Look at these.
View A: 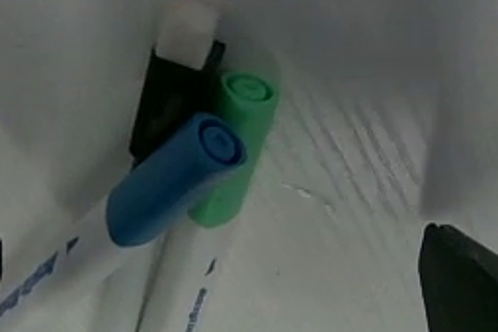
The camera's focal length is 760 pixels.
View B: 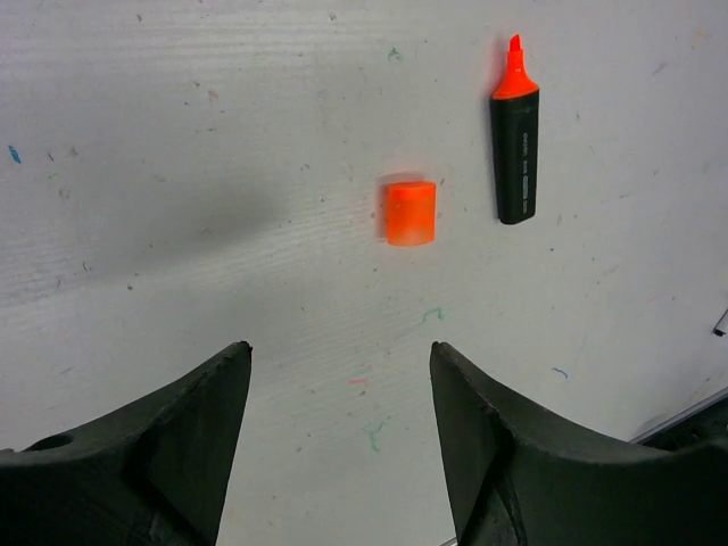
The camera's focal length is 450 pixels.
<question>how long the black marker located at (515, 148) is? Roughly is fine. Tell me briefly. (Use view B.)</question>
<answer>That's around 10 centimeters.</answer>
